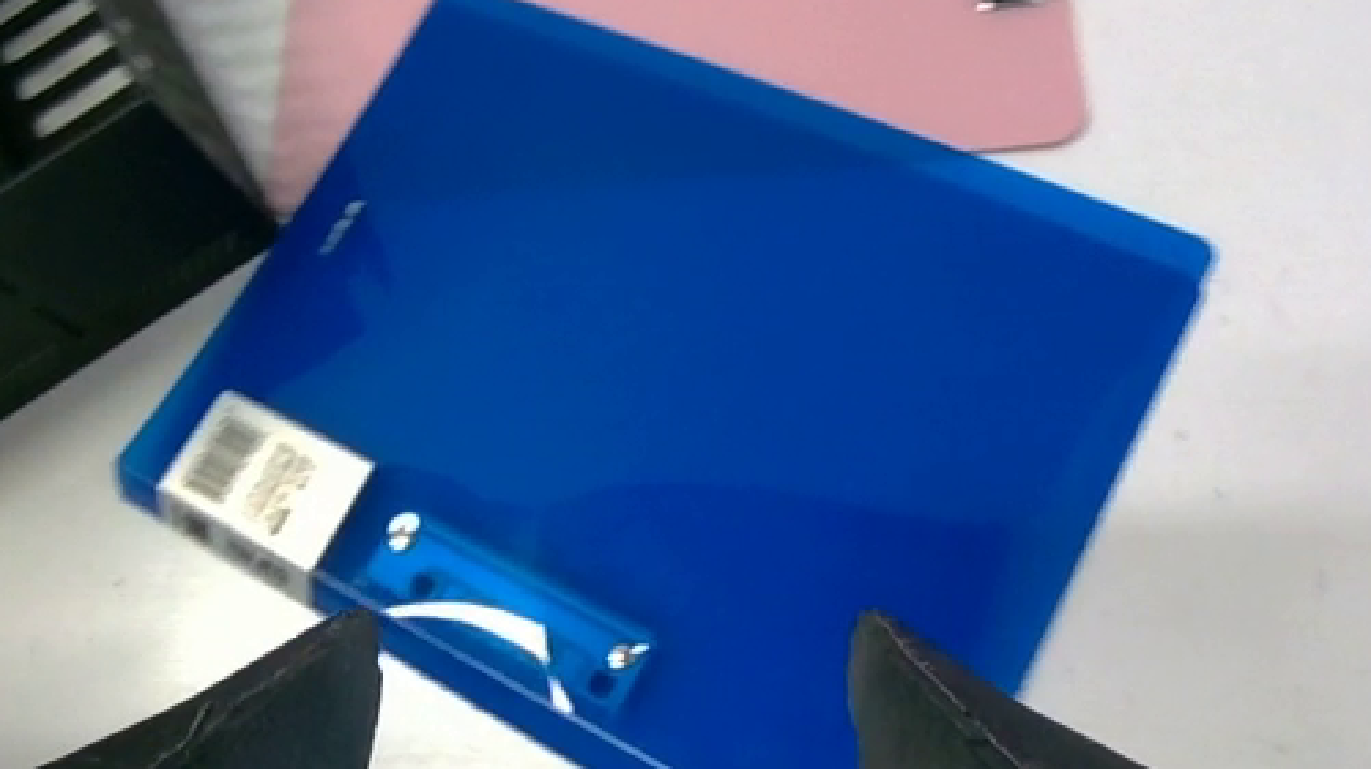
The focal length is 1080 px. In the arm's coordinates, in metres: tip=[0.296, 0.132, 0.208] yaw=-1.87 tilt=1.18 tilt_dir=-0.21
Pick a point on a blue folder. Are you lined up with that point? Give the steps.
Blue folder: at (734, 373)
Going straight down, the gripper lands at: (763, 739)
Error right in the image: about -0.007 m
Error up in the image: about 0.122 m
Image right, in the arm's axes = (cos(yaw), sin(yaw)) = (cos(-1.87), sin(-1.87)) = (-0.295, -0.956)
Image up, in the arm's axes = (-sin(yaw), cos(yaw)) = (0.956, -0.295)
Move = error right * image right + error up * image up = -0.007 * (-0.295, -0.956) + 0.122 * (0.956, -0.295) = (0.119, -0.029) m
Goal = tip + move = (0.296, 0.132) + (0.119, -0.029) = (0.415, 0.103) m
Length of the move = sqrt(0.119^2 + (-0.029)^2) = 0.122 m
Lined up (within 0.02 m)? 0.122 >= 0.02, so no
